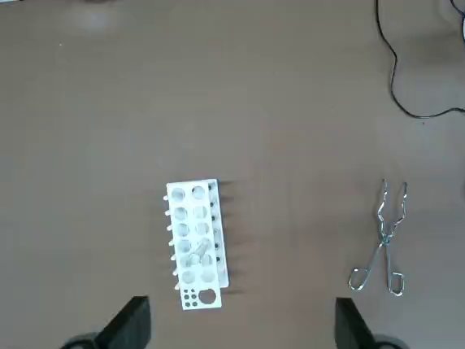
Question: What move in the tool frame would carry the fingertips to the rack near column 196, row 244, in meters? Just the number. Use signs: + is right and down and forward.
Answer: [-0.110, 0.074, 0.375]

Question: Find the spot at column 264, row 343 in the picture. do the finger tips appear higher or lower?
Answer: Higher

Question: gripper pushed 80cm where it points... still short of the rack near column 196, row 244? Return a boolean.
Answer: False

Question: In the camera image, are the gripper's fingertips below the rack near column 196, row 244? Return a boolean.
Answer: True

